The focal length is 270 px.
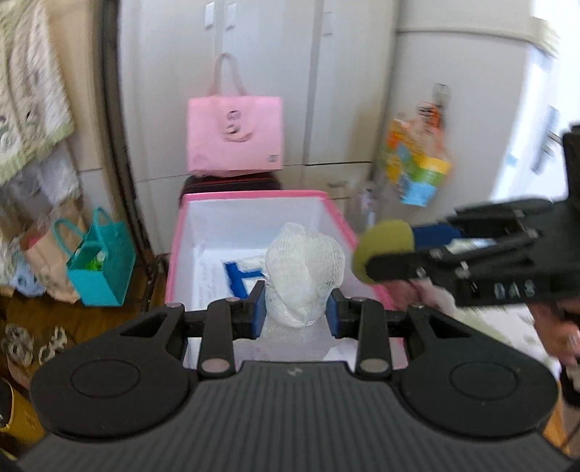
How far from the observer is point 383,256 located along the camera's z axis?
16.0 cm

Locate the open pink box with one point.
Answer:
(254, 194)

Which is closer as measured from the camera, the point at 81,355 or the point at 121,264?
the point at 81,355

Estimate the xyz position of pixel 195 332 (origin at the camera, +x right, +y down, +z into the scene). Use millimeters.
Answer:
(-36, 41, 91)

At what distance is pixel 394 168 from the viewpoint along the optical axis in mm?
916

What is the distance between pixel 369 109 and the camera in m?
1.052

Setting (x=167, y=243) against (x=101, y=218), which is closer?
(x=101, y=218)

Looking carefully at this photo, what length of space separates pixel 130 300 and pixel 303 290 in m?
1.168

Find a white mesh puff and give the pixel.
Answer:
(305, 269)

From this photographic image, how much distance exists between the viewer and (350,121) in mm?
1064

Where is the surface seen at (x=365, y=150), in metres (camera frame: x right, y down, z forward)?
(0.330, -0.336, 1.172)

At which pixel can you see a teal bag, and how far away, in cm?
(102, 272), 71.0 cm

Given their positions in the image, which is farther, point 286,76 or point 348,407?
point 286,76

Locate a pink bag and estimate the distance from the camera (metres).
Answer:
(235, 134), 0.829 metres

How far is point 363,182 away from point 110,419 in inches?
51.57

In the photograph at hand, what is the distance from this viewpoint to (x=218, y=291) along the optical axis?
0.356 metres

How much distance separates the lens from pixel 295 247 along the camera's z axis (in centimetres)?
15.2

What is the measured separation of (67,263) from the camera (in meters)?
0.737

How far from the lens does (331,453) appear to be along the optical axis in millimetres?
33

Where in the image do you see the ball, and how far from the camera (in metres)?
(384, 250), 0.167 metres

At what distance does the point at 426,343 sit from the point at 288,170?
1.075 meters

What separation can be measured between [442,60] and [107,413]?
41.52 inches
